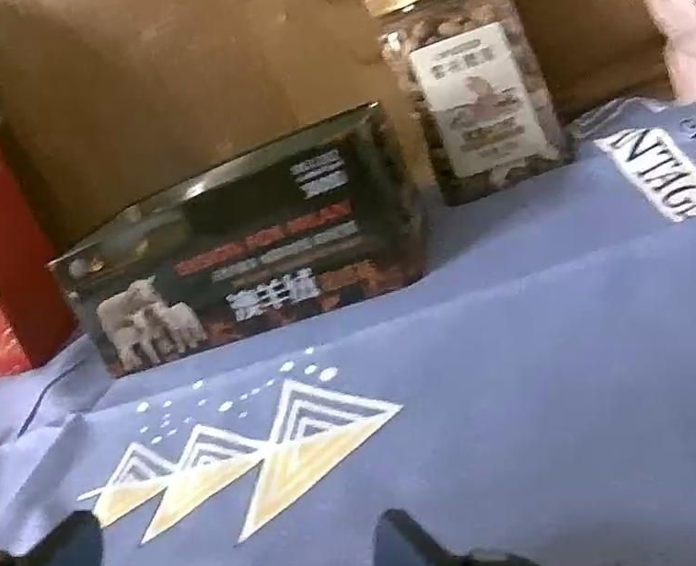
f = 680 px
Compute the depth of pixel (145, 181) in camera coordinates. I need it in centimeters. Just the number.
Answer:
56.3
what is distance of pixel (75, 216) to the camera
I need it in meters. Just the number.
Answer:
0.576
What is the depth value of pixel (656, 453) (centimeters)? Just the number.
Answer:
17.9
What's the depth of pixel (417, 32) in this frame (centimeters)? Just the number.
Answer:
41.7
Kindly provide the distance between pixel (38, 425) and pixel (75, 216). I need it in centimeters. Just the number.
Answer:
26.1
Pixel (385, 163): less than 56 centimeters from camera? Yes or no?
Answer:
Yes.
